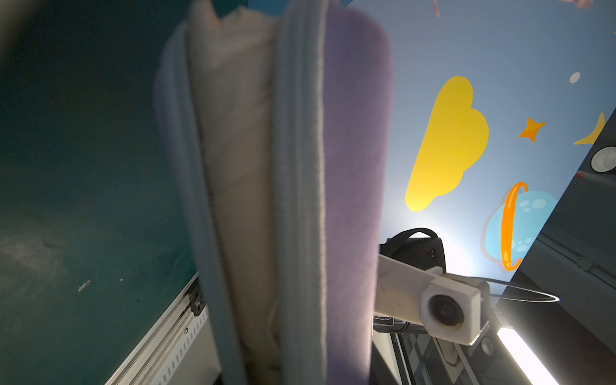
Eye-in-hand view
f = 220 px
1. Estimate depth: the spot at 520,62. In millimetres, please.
577 millimetres
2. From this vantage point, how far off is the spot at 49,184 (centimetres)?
17.9 centimetres
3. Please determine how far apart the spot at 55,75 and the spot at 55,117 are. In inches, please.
1.2 inches
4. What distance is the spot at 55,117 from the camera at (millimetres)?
177 millimetres
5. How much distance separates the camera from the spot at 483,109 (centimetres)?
61.9 centimetres
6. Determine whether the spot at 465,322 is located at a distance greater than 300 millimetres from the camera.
no
